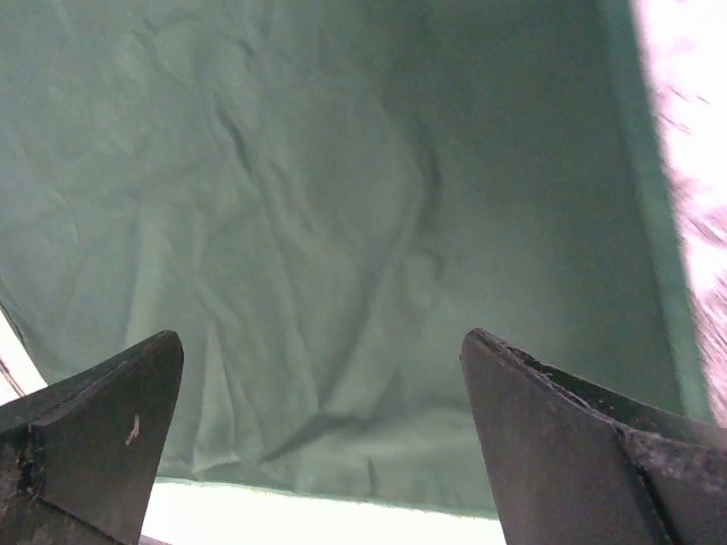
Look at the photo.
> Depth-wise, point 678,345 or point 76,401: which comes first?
Point 76,401, I think.
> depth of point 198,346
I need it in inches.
It's about 12.1 inches away.
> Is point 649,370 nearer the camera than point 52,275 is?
yes
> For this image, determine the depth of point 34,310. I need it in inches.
Somewhere near 14.9 inches.
